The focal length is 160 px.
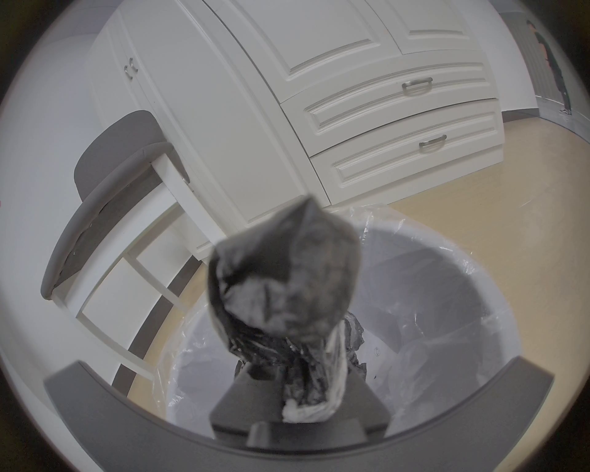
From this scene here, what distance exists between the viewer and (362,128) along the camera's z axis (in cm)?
38.6

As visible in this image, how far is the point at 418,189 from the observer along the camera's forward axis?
1.532 feet

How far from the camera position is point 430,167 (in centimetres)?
40.6

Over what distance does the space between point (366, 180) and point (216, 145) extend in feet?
1.703

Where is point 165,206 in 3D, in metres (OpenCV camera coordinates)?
(-0.188, -0.043, 0.188)

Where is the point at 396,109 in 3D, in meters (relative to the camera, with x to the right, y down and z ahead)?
(0.291, -0.361, 0.331)

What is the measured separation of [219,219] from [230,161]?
261mm

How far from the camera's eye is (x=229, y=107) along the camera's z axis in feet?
1.271

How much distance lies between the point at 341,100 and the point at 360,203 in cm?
33.9

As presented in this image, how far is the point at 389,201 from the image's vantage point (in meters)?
0.517

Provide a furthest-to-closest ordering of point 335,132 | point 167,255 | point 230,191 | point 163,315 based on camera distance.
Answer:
point 167,255
point 163,315
point 230,191
point 335,132

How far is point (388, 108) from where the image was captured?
334mm

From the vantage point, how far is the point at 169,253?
2.808 feet

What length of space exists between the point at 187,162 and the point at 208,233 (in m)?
0.478

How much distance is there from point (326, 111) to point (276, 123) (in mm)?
150

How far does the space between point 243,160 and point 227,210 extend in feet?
0.716

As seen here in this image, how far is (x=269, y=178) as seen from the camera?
0.521 metres

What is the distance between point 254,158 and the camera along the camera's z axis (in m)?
0.482

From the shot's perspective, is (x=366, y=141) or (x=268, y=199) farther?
(x=268, y=199)

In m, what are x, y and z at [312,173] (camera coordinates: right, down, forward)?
(0.059, -0.201, 0.494)

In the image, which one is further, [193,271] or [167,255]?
[193,271]

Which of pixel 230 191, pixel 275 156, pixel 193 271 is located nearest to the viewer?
pixel 275 156

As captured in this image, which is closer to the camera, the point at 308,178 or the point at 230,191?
the point at 308,178
